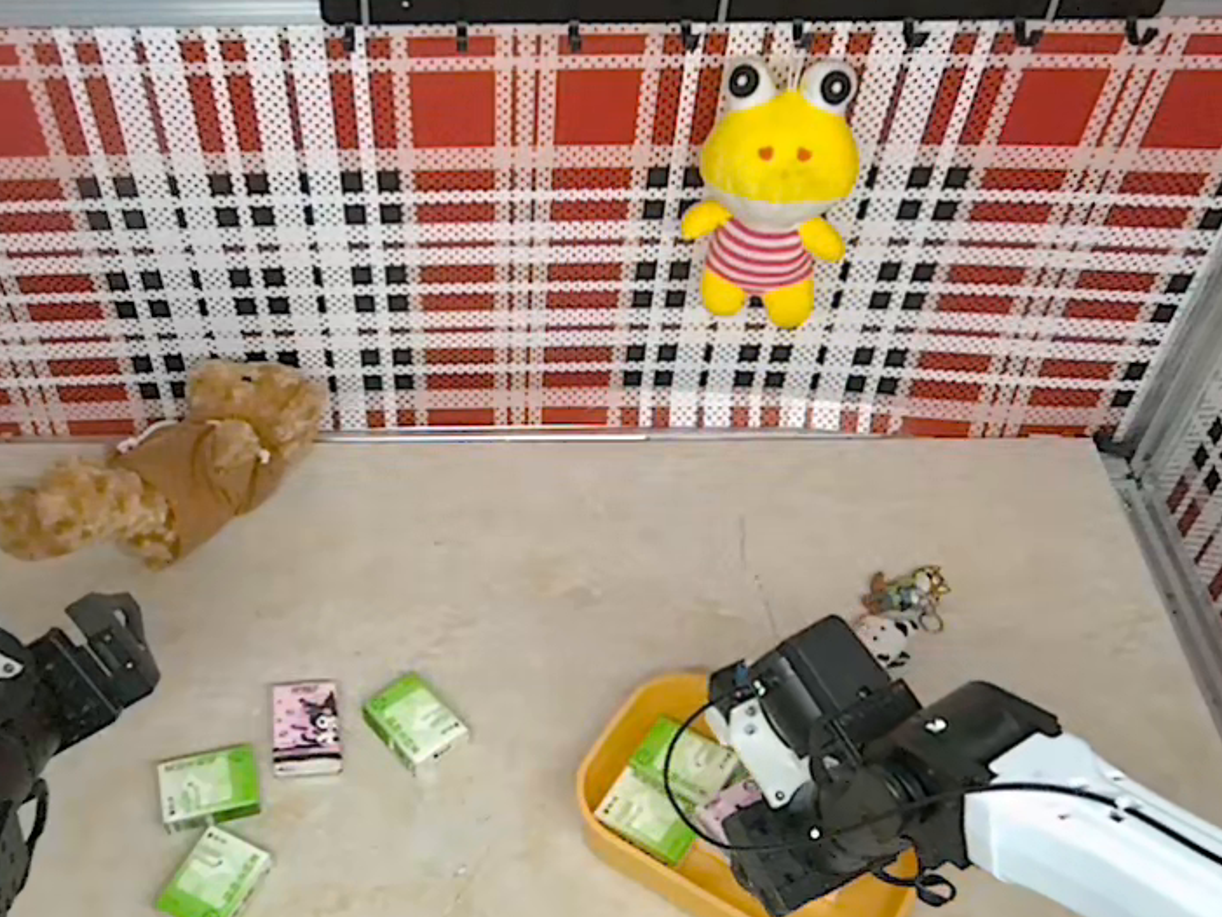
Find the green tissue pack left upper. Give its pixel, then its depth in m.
(213, 785), 0.973 m
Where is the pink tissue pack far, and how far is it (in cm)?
(305, 719), 101.2 cm
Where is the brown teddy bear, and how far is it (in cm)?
(241, 427), 106.9 cm
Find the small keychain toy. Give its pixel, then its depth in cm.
(923, 590), 110.5 cm
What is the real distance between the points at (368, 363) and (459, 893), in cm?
53.3
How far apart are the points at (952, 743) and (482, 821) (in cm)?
45.9
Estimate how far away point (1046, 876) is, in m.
0.567
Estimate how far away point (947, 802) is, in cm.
59.3
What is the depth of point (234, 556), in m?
1.151
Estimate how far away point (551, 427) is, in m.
1.294
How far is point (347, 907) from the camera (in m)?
0.941
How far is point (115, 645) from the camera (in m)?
0.743
